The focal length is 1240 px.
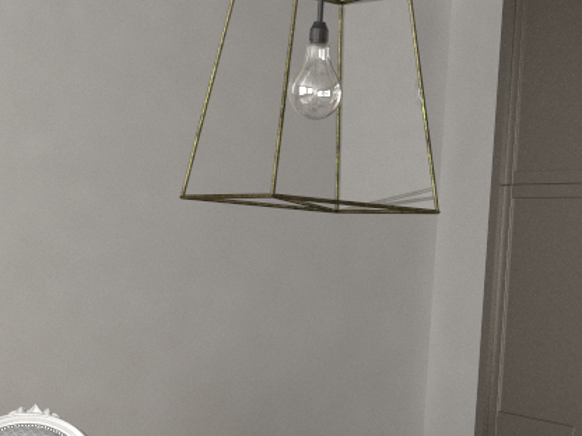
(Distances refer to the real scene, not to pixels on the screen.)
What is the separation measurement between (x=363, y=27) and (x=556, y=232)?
7.00ft

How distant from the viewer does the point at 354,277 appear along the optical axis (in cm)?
527

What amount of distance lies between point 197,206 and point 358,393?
109 cm

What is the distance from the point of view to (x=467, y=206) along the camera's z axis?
17.4ft

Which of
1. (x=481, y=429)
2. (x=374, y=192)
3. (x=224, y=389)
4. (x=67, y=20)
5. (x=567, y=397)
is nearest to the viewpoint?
(x=374, y=192)

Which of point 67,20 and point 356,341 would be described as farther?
point 356,341

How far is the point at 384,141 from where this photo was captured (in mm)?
2084

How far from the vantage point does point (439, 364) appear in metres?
5.40

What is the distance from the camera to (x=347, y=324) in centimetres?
526

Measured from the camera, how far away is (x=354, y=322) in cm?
528

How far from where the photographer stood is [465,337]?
5259mm

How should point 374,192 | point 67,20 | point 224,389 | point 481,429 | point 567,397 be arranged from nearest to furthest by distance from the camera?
point 374,192, point 567,397, point 481,429, point 67,20, point 224,389

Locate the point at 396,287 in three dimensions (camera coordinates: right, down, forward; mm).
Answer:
(459, 301, 5382)

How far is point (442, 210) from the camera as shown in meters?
5.46

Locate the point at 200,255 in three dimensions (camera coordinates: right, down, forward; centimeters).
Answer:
(-35, 15, 491)

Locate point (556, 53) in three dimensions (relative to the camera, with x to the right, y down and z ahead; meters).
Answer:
(0.89, -0.56, 4.15)

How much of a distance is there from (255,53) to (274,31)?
0.13 metres

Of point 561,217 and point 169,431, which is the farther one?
point 169,431

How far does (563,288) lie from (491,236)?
39 centimetres

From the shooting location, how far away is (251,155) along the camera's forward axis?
502cm

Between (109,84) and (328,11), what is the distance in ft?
3.33

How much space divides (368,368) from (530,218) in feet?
4.52

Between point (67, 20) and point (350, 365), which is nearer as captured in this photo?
point (67, 20)
